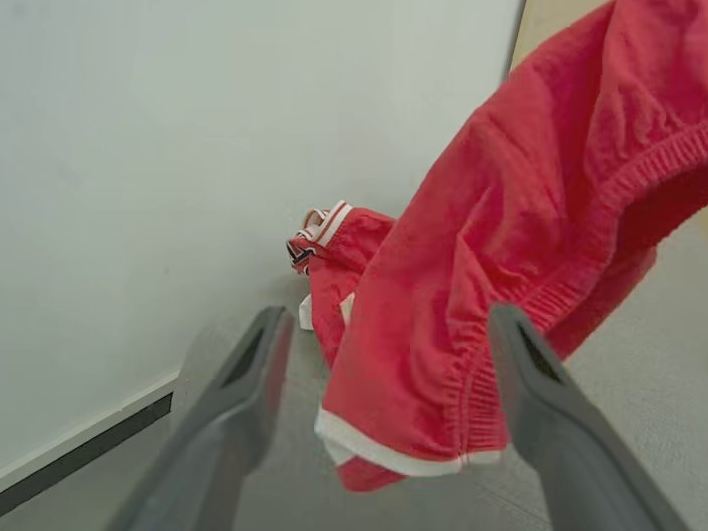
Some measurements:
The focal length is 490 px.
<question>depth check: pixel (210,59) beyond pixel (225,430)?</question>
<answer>yes</answer>
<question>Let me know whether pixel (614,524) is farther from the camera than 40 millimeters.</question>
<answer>yes</answer>
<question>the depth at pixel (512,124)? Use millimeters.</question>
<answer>210</answer>
